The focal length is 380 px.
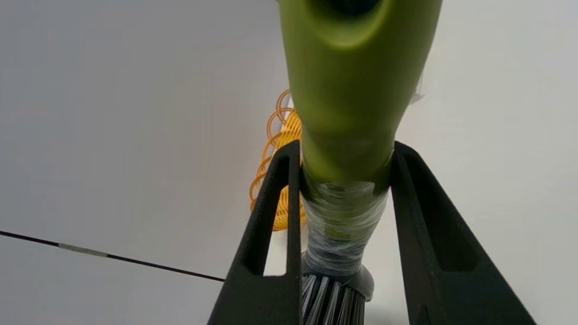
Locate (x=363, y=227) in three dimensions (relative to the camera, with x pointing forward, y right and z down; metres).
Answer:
(0.122, 0.024, 0.021)

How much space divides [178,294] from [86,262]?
10.9cm

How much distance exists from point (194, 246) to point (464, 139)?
0.341m

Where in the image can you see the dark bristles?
[330,309]

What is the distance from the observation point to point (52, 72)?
0.421 metres

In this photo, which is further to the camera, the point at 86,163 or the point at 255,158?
the point at 255,158

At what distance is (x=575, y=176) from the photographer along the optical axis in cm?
22.8

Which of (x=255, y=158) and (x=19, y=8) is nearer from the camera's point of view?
(x=19, y=8)

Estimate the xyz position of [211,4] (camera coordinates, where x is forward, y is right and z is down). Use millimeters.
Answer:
(537, -104, -216)

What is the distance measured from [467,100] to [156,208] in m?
0.359

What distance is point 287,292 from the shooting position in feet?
0.239

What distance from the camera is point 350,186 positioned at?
0.101 metres

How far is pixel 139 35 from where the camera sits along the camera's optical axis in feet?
1.560

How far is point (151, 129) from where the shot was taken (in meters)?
0.473

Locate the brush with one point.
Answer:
(357,71)

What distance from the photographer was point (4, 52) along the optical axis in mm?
400

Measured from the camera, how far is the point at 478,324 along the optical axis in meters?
0.063

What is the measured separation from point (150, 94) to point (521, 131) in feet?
1.309

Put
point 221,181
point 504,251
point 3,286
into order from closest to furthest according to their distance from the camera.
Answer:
point 504,251 → point 3,286 → point 221,181
